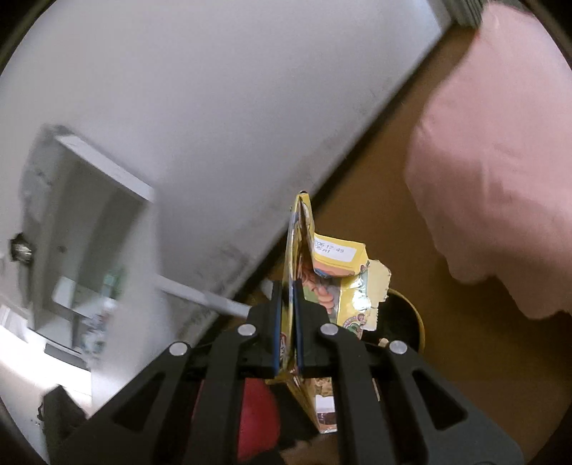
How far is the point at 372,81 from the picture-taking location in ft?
2.741

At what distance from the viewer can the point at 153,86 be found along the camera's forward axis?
44.8 centimetres

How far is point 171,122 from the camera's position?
54.0cm

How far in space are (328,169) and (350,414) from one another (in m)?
1.006

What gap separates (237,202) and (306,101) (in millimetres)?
486

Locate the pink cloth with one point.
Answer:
(501, 161)

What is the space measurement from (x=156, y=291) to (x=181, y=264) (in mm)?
516

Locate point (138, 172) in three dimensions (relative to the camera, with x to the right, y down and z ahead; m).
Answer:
(-0.469, -0.205, 0.553)

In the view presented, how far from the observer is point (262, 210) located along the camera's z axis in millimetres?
893

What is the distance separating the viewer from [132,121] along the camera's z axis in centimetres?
46.6

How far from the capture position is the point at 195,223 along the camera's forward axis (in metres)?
0.758

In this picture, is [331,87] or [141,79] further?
[331,87]

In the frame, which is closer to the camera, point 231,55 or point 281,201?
point 231,55

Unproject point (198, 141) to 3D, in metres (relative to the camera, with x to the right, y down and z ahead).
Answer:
(-0.287, -0.310, 0.621)

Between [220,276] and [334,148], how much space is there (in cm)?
76.7

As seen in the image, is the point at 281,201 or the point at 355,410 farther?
the point at 281,201

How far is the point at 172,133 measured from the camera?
560mm

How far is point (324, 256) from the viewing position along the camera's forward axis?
0.145 meters
